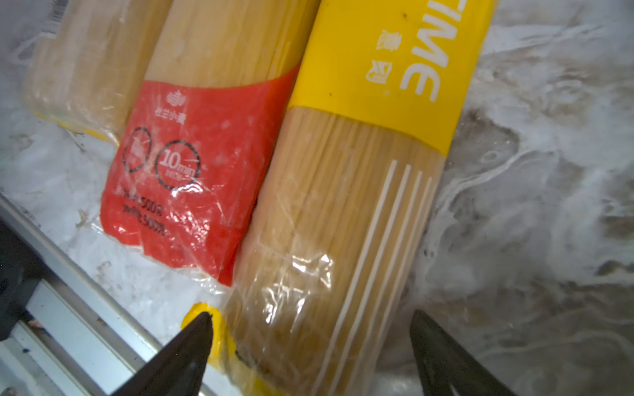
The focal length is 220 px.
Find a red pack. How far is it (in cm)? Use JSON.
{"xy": [188, 168], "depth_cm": 9.9}
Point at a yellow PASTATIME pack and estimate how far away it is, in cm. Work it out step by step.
Pixel: (390, 59)
Edge pixels: (313, 29), (470, 77)
Span in pixels = sqrt((470 - 313)^2 + (77 - 29)^2) = 164 px
Physical span ≈ 7.3 cm
Distance from the camera = focal length * physical span / span in pixels = 220 * 7.3 / 164 = 9.8 cm
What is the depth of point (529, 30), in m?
0.112
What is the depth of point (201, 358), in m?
0.085
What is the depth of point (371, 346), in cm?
8.7
